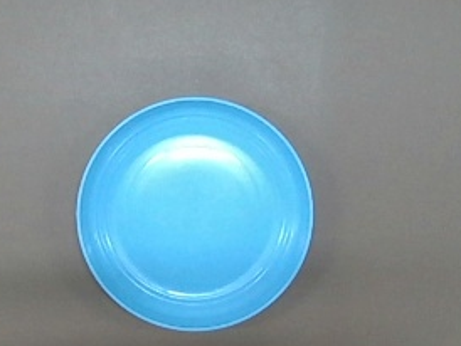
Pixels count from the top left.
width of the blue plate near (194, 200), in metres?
0.198

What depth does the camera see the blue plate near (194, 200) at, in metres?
0.564

